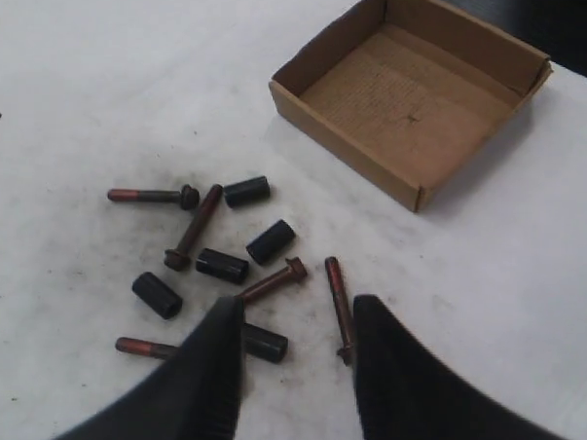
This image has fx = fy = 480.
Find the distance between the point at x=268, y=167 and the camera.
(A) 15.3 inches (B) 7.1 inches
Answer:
A
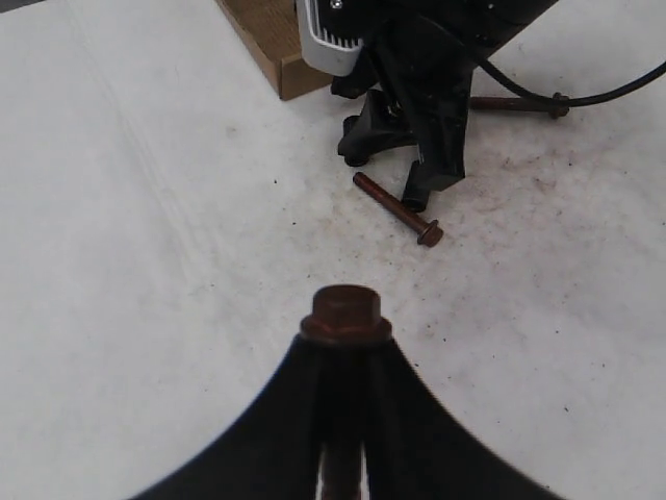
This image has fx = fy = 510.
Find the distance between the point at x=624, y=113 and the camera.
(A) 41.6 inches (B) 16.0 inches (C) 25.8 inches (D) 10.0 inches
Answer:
B
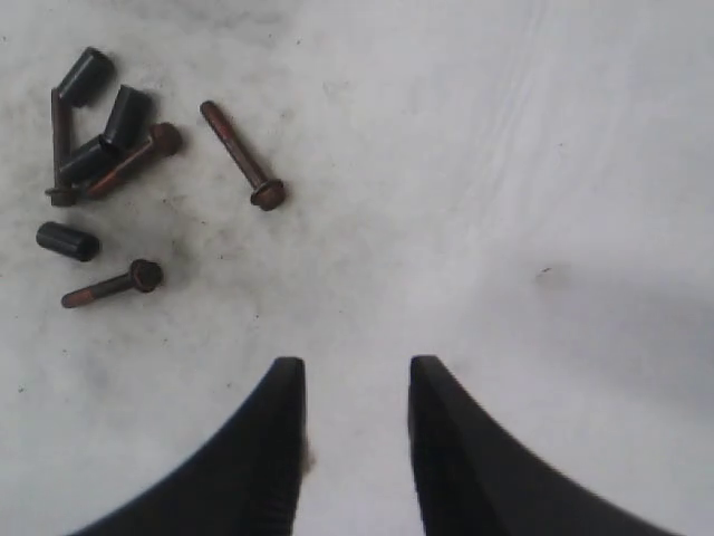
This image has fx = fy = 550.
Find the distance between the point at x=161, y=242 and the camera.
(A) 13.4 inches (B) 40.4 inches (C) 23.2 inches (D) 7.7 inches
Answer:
A
